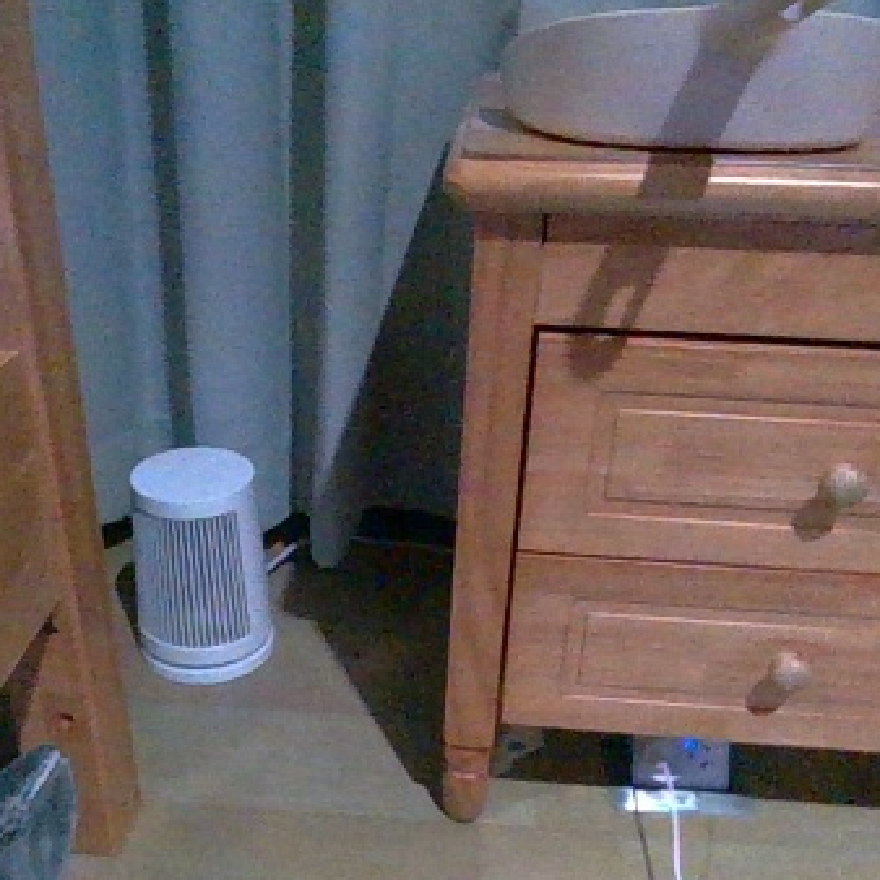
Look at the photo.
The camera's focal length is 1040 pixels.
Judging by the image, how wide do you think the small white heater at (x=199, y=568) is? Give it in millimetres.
The small white heater at (x=199, y=568): about 111mm.
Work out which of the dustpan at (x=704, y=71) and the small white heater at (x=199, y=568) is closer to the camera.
The dustpan, by the look of it.
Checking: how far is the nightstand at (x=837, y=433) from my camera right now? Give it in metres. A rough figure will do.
Depth: 0.62m.
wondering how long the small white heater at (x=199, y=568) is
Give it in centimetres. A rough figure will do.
I'd guess 21cm.
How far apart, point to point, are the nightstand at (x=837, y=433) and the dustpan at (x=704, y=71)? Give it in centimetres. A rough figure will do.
I'd say 22cm.
